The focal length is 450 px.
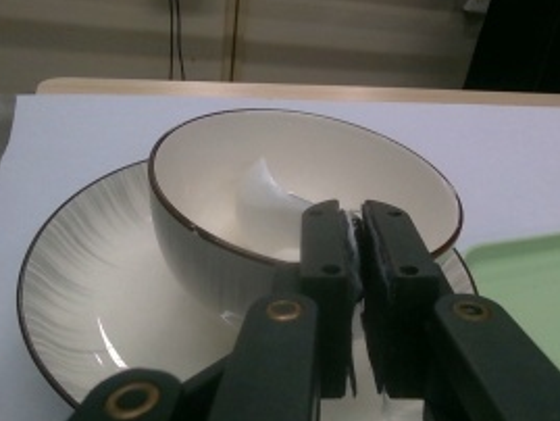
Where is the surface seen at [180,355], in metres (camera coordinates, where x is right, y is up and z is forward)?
(-0.038, -0.056, 0.177)

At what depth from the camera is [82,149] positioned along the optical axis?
1.010 feet

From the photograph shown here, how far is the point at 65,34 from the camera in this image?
1.300 m

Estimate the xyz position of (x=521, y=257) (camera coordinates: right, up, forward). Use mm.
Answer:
(145, -28, 261)

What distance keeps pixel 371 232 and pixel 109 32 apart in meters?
1.429

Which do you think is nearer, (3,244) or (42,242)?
(42,242)

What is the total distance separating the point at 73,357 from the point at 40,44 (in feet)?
4.553

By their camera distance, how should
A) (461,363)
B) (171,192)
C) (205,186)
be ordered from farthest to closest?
(205,186), (171,192), (461,363)

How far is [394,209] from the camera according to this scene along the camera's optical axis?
0.104 m

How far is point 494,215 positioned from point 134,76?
1.326m

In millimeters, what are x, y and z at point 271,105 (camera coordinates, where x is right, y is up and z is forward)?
(-7, 94, 405)

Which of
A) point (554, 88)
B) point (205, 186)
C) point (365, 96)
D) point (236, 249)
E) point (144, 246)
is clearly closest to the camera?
point (236, 249)

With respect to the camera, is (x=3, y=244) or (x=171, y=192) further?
(x=3, y=244)

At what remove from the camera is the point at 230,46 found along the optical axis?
1.445 meters

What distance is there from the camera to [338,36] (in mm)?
1529

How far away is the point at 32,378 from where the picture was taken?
6.74 inches

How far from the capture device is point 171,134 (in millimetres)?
180

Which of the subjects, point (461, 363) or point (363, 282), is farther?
point (363, 282)

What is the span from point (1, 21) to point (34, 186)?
1248 mm

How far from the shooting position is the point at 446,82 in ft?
5.775

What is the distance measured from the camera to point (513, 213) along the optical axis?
0.310 m

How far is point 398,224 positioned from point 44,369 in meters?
0.112

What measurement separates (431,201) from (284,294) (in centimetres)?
12.4
